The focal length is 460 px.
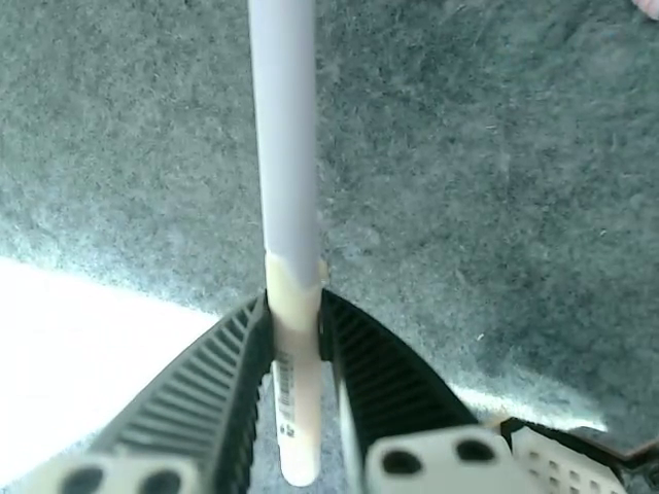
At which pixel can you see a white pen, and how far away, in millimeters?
(283, 154), 106 millimeters

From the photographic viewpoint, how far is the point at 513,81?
0.222m

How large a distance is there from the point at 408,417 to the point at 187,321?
202mm

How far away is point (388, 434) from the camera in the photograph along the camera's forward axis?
8.2 centimetres

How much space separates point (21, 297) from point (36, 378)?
0.050 meters

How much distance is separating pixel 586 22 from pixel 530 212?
3.54 inches

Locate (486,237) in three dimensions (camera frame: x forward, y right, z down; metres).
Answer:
(0.232, 0.079, -0.006)

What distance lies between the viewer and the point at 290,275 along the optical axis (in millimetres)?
119

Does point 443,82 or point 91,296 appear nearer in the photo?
point 443,82

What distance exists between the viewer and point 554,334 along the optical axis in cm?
23.2

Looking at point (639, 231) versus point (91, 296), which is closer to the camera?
point (639, 231)

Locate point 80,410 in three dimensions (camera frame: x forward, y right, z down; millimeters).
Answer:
(284, -150, 98)

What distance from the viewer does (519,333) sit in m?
0.235

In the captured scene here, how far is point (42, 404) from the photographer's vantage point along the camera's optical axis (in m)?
0.288

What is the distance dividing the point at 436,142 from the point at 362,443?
179mm

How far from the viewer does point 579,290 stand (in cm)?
22.8

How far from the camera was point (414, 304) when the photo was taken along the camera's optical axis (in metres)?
0.242

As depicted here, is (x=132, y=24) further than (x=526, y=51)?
Yes
